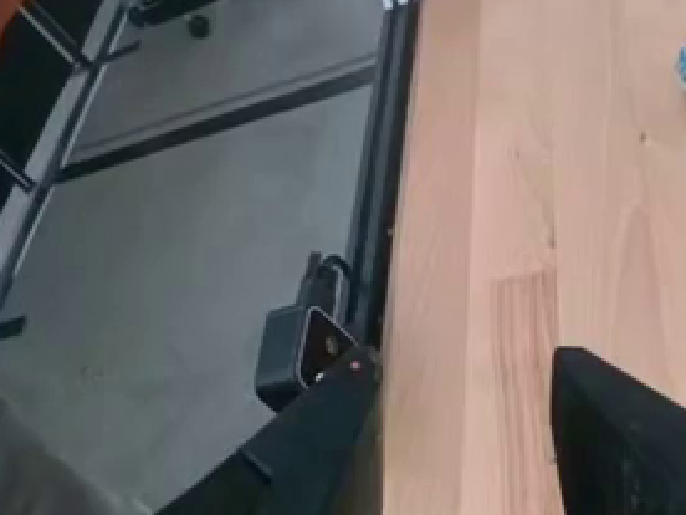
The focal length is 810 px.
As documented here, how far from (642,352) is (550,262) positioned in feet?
0.235

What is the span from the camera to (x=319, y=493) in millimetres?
68

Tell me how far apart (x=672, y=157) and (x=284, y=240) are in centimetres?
143.8

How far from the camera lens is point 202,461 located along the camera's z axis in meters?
1.542

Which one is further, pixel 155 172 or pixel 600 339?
pixel 155 172

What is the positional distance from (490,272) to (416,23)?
0.814ft

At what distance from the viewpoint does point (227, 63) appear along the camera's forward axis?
2426 millimetres

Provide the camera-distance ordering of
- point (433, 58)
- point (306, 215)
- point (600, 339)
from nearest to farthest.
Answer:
point (600, 339) < point (433, 58) < point (306, 215)

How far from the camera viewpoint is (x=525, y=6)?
0.532 m

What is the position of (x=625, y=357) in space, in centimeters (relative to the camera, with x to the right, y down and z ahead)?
(12.6, 4.4, 35.0)

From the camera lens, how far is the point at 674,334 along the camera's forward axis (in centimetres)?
34.4

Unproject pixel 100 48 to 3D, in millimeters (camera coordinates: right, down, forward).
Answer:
(-863, -749, 2945)

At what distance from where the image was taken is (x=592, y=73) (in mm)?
463

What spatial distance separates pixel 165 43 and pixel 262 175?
992 millimetres

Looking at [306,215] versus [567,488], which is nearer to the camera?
[567,488]

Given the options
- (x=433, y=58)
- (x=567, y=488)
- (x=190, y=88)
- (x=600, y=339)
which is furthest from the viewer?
(x=190, y=88)

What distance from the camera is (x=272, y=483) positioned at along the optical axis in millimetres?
69

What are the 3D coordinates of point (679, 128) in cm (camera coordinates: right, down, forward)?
(17.6, -6.7, 40.8)

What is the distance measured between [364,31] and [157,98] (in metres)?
0.738

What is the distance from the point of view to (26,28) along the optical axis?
272.2 cm

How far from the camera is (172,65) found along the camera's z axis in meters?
2.618

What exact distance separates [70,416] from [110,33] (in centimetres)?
166.7

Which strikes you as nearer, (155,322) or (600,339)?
(600,339)
